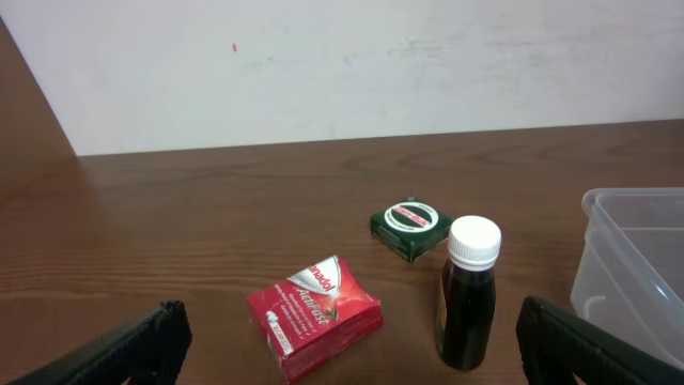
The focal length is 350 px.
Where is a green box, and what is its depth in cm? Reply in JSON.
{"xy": [409, 226], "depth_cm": 35.5}
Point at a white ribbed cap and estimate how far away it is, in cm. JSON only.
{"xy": [473, 233], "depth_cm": 20.7}
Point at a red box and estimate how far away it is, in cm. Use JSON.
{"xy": [314, 311], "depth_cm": 26.2}
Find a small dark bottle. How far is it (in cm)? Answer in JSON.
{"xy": [466, 305], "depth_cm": 21.8}
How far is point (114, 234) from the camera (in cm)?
43.9
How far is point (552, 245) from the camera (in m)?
0.350
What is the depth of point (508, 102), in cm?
57.9
